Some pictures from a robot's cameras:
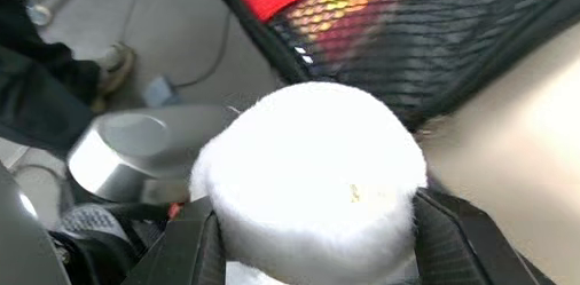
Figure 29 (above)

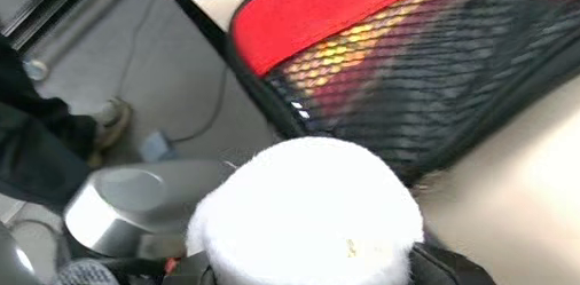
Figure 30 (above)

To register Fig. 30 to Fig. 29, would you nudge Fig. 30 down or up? up
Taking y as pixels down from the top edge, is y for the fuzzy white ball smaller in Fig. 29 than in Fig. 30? yes
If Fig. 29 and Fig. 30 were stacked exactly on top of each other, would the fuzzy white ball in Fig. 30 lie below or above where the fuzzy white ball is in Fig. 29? below
